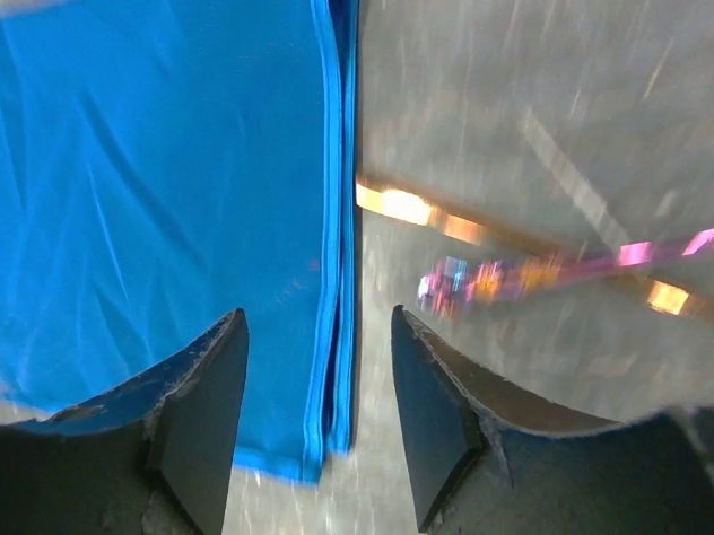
Estimate depth: the utensils at (x=537, y=270). I need it in centimeters. Roughly is fine. Number only. Answer: 18
Are you pointing at the utensils at (x=537, y=270) closely enough that the miss is under 4 centimeters? Return a boolean. Answer: false
